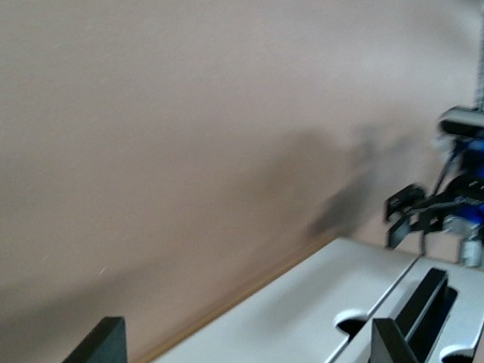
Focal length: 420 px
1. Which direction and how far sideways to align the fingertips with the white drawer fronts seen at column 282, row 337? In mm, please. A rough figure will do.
15 millimeters to the right.
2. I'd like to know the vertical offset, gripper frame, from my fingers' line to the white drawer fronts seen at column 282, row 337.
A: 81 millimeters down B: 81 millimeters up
A: 81 millimeters down
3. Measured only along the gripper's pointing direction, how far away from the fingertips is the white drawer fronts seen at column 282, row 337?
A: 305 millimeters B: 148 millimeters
B: 148 millimeters
